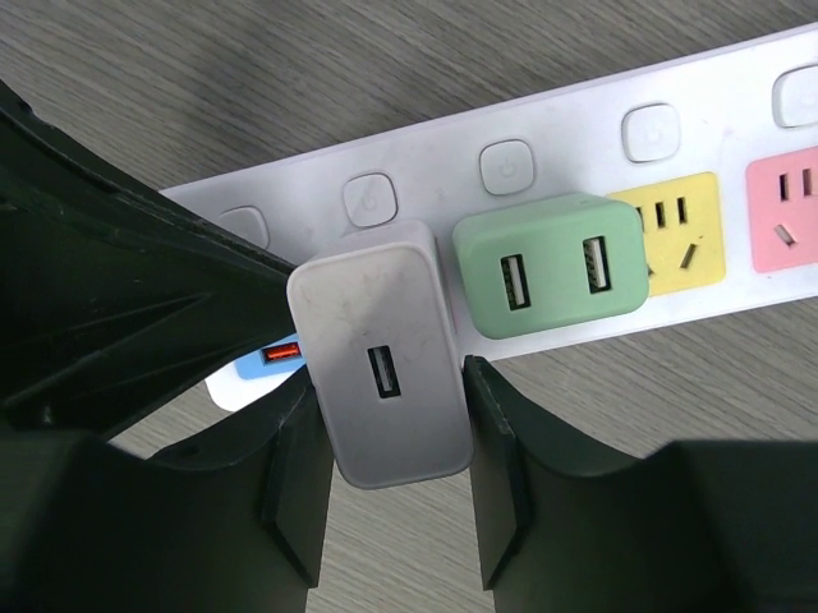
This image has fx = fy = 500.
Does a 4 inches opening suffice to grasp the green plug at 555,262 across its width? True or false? true
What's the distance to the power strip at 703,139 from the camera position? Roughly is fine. 14 centimetres
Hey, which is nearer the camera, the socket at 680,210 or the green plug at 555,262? the green plug
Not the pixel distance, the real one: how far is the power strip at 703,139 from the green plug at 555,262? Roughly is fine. 6 centimetres
